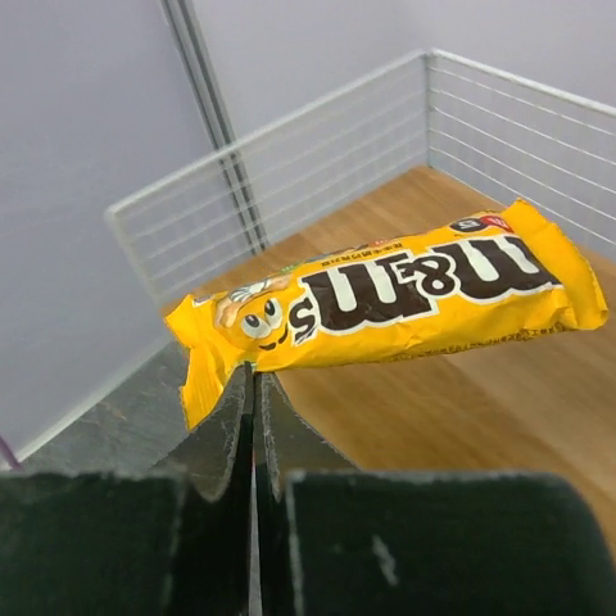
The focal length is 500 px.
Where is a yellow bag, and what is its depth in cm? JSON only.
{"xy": [488, 279], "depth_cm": 13.6}
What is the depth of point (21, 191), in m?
0.661
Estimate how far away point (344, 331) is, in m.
0.135
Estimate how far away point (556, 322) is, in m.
0.136
